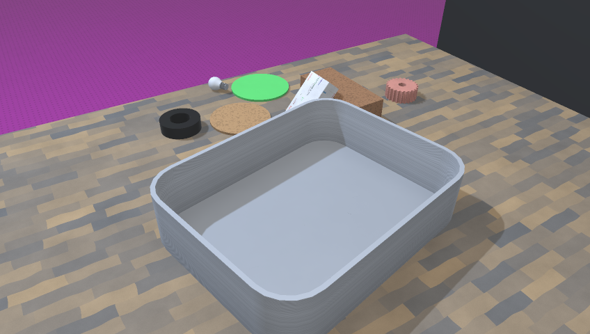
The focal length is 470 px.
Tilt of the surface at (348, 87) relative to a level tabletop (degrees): 0 deg
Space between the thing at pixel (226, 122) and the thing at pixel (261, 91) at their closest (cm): 1.3 centimetres
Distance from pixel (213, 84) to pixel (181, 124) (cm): 14.4 centimetres
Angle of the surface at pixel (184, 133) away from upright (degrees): 0 deg
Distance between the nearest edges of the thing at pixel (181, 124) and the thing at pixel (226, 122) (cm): 1.4 centimetres
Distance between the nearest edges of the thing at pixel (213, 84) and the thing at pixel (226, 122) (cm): 4.5 centimetres
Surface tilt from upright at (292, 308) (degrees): 0 deg
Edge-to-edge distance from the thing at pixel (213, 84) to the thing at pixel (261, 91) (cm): 0.7 centimetres
